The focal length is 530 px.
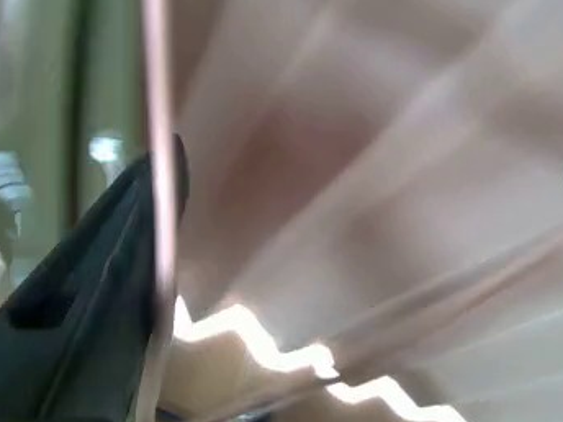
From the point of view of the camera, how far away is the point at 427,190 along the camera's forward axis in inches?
25.37

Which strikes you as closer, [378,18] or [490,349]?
[378,18]

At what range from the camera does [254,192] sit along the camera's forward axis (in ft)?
2.471

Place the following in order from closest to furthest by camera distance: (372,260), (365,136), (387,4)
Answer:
(387,4) → (365,136) → (372,260)

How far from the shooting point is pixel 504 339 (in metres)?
0.913

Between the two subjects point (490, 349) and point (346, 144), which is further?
point (490, 349)

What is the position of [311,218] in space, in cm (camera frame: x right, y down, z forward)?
(4.7, 1.0, 76.9)

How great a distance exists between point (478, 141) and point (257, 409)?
0.772 metres

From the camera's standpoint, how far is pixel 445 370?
1076 millimetres

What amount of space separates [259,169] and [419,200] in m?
0.214

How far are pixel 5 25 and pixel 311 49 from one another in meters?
0.308

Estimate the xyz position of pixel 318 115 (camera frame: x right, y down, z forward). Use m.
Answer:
(0.043, -0.108, 0.594)

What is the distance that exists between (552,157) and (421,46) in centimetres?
20.5

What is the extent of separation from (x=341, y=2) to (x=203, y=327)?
0.813 metres

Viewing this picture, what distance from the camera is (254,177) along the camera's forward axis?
2.382 ft

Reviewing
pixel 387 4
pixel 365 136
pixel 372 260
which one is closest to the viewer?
pixel 387 4

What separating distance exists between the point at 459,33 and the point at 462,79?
0.181ft

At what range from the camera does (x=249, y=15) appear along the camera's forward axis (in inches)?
19.87

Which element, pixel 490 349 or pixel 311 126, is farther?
pixel 490 349

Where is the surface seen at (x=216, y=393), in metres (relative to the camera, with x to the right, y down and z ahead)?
(-0.122, 0.359, 1.085)

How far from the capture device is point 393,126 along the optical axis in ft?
1.887

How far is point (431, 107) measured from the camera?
53.7 centimetres

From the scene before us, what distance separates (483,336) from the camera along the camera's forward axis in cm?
92.1
